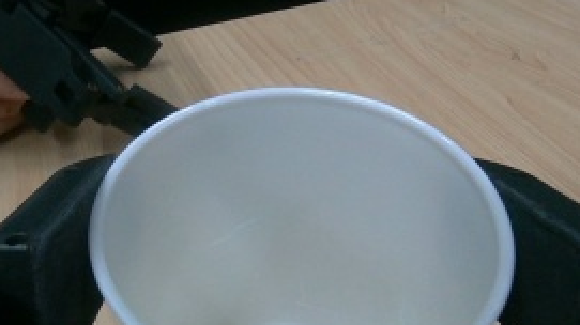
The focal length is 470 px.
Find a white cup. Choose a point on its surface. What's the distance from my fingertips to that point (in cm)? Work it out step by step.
Where the fingertips would meet: pixel (275, 191), depth ~ 11.2 cm
White cup: pixel (300, 240), depth ~ 13.1 cm
Ahead = object depth - fingertip depth = 13.1 - 11.2 = 1.9 cm
Right of the fingertips ~ 0.8 cm
Down from the fingertips ~ 1.5 cm
Straight-line distance = sqrt(ahead**2 + right**2 + down**2) = sqrt(1.9**2 + 0.8**2 + 1.5**2) = 2.5 cm
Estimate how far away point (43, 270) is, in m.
0.065
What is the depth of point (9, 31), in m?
0.199
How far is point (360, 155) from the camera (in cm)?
10.7
